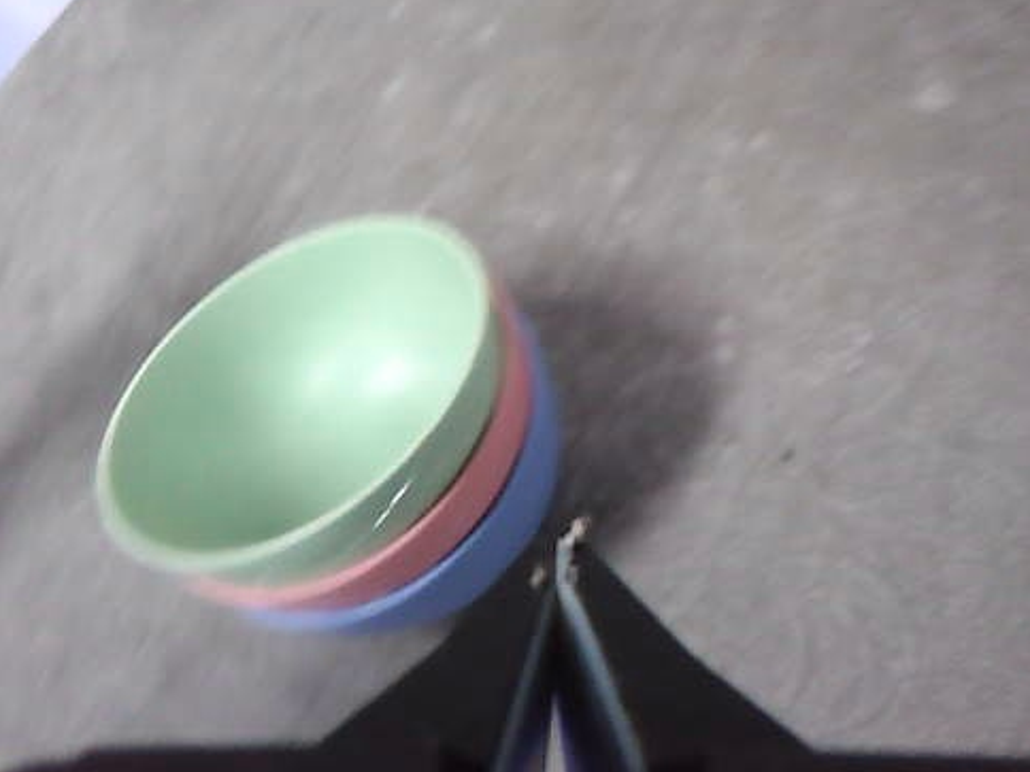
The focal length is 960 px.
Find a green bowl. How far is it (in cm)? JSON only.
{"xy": [301, 417], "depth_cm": 40.4}
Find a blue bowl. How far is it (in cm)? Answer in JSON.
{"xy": [505, 530], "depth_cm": 32.2}
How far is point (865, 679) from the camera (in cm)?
30.9
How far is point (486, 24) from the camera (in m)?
0.59
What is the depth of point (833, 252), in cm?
40.1
